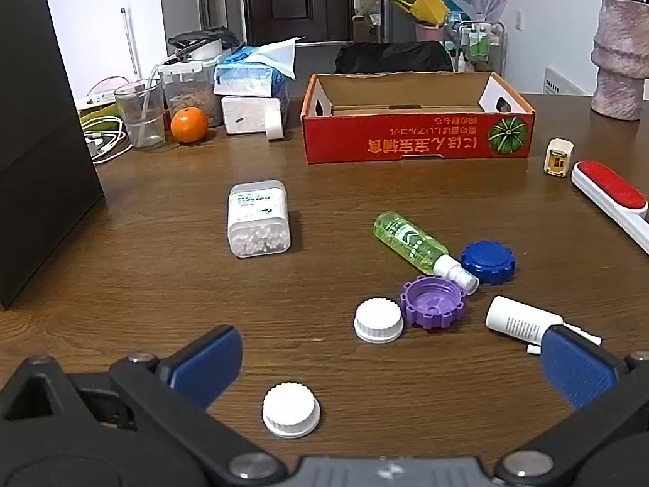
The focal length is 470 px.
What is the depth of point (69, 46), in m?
2.485
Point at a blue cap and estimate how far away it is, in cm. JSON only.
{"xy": [488, 261], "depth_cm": 44.4}
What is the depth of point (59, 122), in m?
0.481
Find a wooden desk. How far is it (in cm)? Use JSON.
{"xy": [81, 273], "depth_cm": 44.2}
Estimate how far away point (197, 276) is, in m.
0.447
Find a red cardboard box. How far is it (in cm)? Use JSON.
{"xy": [419, 122], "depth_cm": 63.6}
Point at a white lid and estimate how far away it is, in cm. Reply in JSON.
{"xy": [379, 320], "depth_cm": 37.9}
